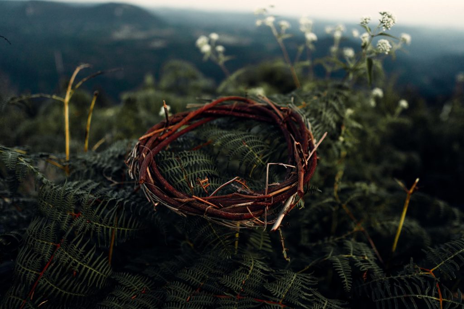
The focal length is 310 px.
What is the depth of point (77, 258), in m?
0.391
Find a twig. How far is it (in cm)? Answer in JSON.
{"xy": [403, 212], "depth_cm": 48.8}
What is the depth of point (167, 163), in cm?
44.8
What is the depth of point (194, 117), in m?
0.508
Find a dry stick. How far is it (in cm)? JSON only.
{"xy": [66, 111], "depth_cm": 54.7}
